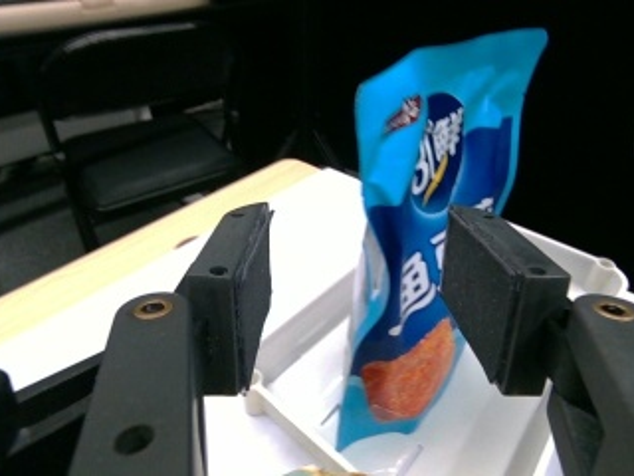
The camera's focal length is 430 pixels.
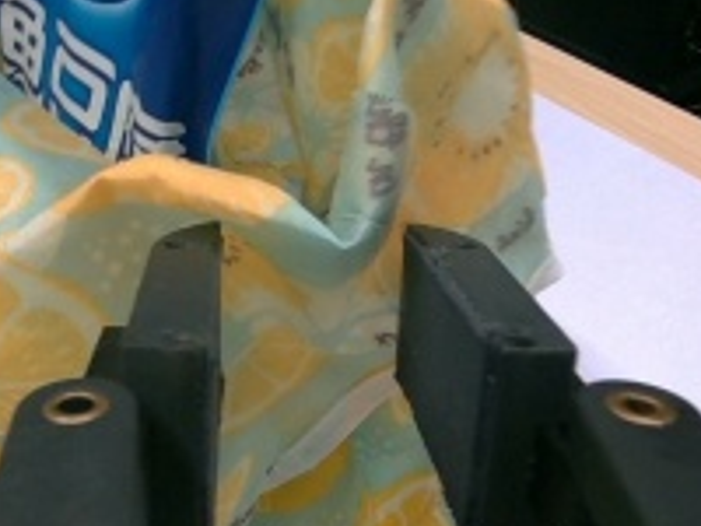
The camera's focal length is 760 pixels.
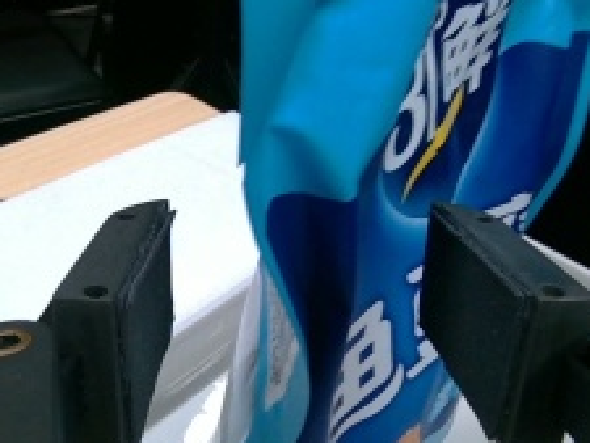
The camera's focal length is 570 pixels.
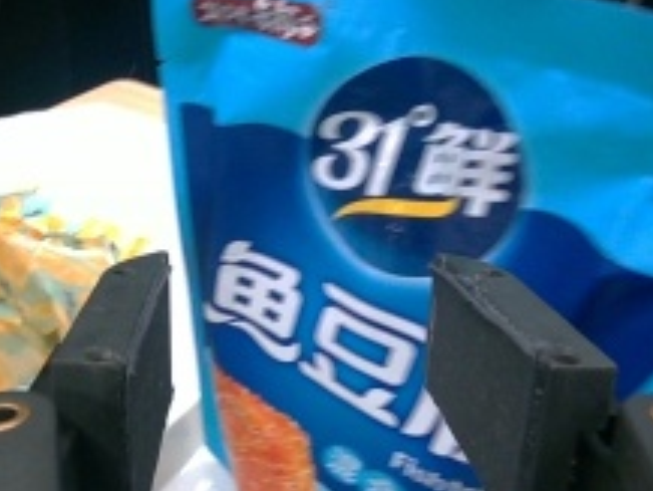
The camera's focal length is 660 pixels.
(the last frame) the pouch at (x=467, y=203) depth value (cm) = 18.9
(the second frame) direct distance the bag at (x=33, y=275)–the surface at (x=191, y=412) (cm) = 7.3
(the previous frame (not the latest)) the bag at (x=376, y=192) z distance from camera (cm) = 10.7
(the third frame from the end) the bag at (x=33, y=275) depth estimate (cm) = 13.0
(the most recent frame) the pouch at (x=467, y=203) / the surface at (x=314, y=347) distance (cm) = 7.1
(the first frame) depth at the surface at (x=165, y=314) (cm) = 7.1
